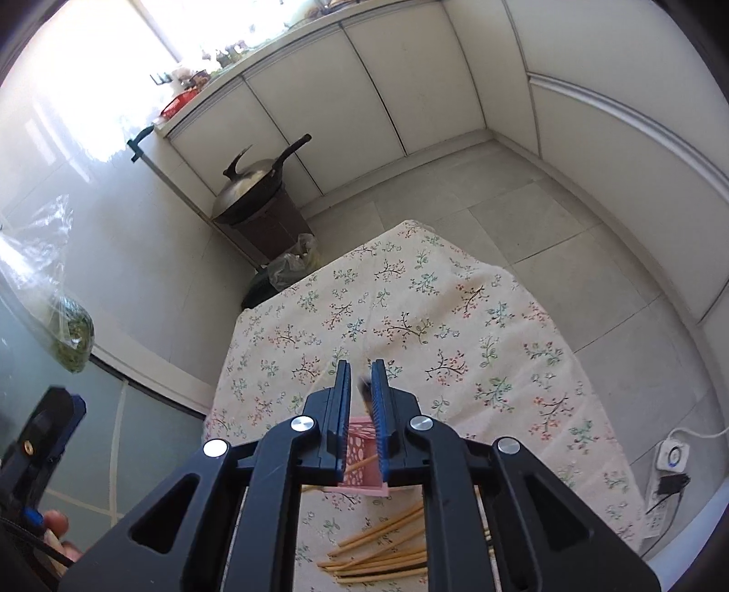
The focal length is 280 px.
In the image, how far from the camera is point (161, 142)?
0.772 meters

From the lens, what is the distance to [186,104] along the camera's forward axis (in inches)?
30.56

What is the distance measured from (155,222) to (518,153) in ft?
4.465

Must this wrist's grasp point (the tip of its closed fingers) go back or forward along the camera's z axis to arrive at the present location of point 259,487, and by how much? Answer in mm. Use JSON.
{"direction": "back", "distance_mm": 78}

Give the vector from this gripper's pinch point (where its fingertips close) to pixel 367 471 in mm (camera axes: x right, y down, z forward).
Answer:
(7, 133, 113)

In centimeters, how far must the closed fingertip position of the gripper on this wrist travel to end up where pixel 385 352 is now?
26.9

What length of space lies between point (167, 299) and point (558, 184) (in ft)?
4.332

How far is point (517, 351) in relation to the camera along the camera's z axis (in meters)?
0.308

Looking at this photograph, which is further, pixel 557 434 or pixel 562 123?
pixel 562 123

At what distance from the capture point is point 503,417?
0.273m

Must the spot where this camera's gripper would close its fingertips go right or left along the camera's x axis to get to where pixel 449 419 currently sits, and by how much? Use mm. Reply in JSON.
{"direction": "right", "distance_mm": 105}

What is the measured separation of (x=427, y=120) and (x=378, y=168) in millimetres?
307

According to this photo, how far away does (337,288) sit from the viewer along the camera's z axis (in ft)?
1.657

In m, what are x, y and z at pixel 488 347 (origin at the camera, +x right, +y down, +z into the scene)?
(0.165, 0.059, 0.330)

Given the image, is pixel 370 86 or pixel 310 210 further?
pixel 310 210

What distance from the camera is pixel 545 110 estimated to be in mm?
541

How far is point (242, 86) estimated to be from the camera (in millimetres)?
736

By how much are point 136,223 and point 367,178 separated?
932 mm

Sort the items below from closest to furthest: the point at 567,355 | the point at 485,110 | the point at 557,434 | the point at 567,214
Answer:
the point at 557,434
the point at 567,355
the point at 567,214
the point at 485,110

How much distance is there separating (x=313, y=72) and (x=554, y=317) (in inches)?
42.88

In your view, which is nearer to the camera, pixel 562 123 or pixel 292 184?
pixel 562 123

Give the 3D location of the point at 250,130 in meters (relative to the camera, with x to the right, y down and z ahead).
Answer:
(-0.426, -0.661, 0.883)

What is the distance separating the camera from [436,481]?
5.7cm

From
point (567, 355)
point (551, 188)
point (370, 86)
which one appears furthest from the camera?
point (370, 86)

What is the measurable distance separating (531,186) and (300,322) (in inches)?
35.13

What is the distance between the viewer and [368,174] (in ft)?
3.729

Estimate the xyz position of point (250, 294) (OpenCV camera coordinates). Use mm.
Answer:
(-409, -26, 997)
